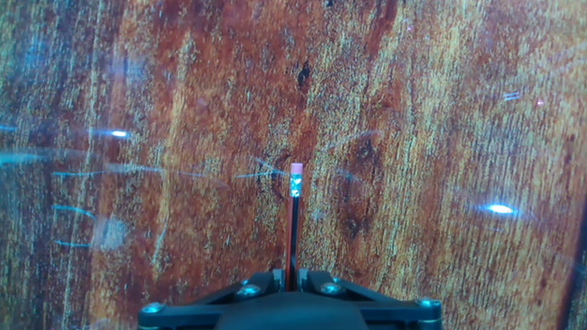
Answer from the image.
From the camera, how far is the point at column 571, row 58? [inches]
Approximately 11.4 inches
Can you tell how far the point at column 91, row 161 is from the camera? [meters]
Approximately 0.326 meters
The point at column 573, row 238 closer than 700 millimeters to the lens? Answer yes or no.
Yes
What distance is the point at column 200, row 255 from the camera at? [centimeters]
Approximately 32.4 centimeters
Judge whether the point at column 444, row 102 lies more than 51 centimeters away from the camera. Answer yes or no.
No
